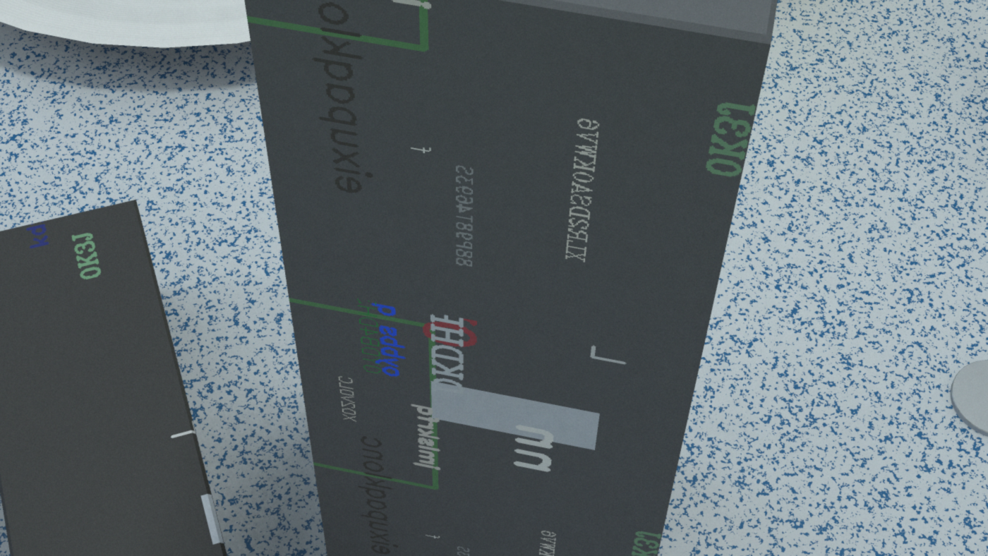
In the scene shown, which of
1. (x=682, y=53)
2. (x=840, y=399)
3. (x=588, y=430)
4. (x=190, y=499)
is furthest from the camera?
(x=840, y=399)

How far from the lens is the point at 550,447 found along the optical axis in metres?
0.287

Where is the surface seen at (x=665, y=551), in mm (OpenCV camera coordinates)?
(43, 69, 387)

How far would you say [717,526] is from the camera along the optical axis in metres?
0.392

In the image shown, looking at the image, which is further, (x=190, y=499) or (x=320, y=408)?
(x=190, y=499)

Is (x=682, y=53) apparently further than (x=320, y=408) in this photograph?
No

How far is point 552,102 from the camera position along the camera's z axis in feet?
0.704

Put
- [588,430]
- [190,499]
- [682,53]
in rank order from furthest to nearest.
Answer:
[190,499] → [588,430] → [682,53]

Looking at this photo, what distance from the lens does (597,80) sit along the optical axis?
0.209 meters

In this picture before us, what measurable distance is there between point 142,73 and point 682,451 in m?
0.211

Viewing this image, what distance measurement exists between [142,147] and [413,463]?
20.2cm

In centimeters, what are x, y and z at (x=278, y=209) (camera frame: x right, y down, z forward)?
(-3.5, -1.1, 24.8)

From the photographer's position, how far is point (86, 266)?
0.389 m

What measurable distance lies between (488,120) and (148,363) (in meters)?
0.178

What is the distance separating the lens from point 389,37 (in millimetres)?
211

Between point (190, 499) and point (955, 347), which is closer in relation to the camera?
point (190, 499)

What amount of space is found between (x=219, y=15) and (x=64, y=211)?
79mm

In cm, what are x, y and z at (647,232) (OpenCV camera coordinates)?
(2.3, -0.7, 23.2)

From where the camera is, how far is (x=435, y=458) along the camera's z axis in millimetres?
299

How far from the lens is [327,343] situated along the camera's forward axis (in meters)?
0.275

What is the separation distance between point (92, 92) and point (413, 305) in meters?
0.255

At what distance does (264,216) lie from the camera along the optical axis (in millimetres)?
451

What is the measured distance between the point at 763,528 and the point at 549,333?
6.14 inches
